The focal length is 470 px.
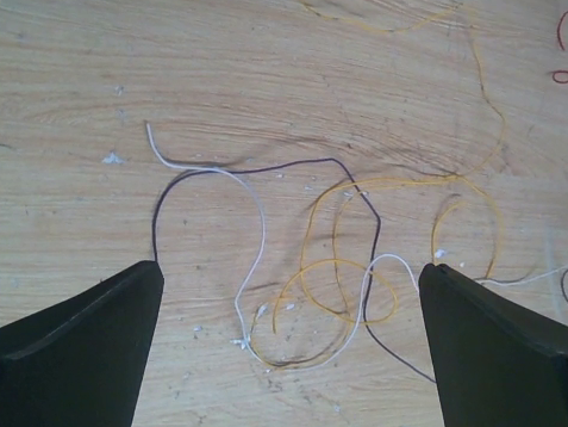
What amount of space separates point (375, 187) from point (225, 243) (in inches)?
5.48

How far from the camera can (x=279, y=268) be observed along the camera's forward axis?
358mm

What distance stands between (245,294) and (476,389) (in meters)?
0.257

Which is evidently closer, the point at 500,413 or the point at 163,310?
the point at 500,413

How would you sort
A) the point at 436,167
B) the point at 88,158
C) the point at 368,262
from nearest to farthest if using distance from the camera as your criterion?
the point at 88,158 < the point at 368,262 < the point at 436,167

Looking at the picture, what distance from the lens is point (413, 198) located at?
41.4 centimetres

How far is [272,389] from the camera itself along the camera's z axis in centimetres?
36.6

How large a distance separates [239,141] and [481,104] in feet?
0.819

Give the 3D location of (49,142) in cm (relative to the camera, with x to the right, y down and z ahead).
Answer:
(-14.0, -4.2, 27.8)

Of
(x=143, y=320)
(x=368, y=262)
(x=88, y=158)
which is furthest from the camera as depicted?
(x=368, y=262)

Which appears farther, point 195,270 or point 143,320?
point 195,270

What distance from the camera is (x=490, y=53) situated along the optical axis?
0.439 metres

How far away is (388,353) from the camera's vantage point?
0.419 m

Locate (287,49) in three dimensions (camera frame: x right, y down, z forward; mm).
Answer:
(3, -120, 344)

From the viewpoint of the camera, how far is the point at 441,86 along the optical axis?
0.416 meters

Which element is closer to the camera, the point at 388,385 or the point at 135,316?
the point at 135,316

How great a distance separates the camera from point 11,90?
26.7cm

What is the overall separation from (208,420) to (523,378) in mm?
307

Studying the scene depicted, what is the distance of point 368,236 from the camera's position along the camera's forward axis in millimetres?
395

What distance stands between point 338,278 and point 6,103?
0.861 ft

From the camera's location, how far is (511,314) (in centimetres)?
9.6

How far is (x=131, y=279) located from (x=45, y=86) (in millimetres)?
202

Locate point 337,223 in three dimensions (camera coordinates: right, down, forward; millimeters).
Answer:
(43, 8, 379)
